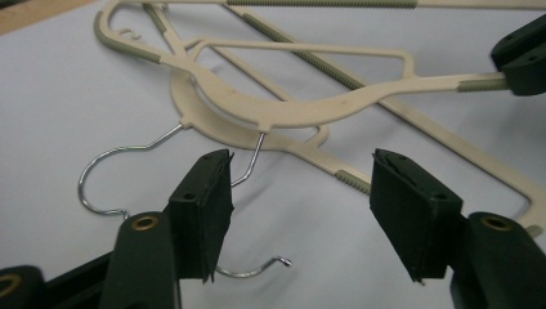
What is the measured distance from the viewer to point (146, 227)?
0.067 metres

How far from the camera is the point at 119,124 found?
0.657ft

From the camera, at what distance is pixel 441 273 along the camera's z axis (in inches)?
2.96

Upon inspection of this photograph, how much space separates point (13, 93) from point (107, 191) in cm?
12.7

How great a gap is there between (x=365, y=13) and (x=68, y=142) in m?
0.291

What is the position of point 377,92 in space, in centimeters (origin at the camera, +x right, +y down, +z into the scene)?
(6.0, -3.6, 16.1)

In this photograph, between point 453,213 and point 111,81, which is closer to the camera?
point 453,213

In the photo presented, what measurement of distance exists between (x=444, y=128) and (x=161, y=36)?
25.4 centimetres

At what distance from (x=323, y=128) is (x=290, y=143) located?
28mm

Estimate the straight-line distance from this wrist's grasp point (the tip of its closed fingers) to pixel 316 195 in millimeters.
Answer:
65

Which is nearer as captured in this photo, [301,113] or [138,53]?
[301,113]

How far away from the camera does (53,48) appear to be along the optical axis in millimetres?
245

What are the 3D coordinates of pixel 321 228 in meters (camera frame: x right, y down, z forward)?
(0.028, 0.043, 0.162)

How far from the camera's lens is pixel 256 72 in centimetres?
23.1

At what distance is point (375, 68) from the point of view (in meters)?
0.241

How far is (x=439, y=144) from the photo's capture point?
19.7cm

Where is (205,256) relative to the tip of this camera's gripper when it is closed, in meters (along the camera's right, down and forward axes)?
(-0.028, 0.020, -0.039)

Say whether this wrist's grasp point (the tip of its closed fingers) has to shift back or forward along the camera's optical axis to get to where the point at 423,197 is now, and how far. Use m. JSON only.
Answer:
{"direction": "back", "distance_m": 0.041}

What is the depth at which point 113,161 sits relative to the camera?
0.183 meters

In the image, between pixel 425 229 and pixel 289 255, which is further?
pixel 289 255

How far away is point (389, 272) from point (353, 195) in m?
0.047

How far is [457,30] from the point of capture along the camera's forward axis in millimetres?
278

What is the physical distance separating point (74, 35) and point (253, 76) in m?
0.176

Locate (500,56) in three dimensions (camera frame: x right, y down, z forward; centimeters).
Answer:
(12.5, -5.4, 15.3)

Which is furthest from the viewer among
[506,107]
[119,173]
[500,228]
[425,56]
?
[425,56]

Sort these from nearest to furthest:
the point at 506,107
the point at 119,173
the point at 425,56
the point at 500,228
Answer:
the point at 500,228 < the point at 119,173 < the point at 506,107 < the point at 425,56

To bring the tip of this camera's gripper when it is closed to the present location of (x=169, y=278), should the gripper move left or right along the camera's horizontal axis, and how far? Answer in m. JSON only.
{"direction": "left", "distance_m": 0.029}
